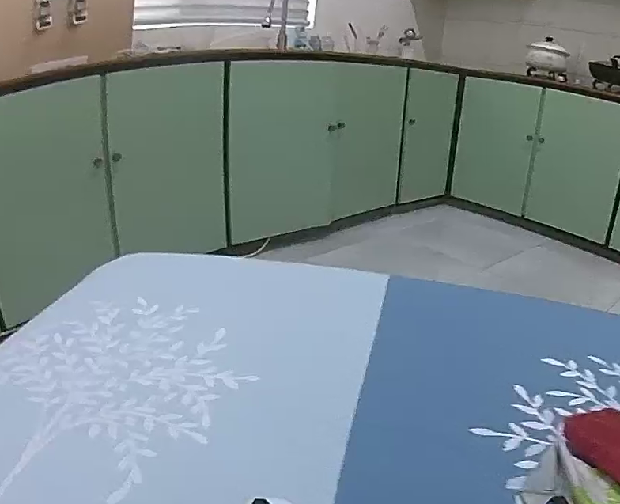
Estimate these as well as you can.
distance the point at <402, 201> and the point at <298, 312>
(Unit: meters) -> around 2.03 m
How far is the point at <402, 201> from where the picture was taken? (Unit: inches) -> around 91 in
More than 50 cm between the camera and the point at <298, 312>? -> nope
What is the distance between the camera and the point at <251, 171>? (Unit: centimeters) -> around 173 cm
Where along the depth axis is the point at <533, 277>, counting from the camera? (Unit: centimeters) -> around 167 cm
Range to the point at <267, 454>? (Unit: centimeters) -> around 22 cm
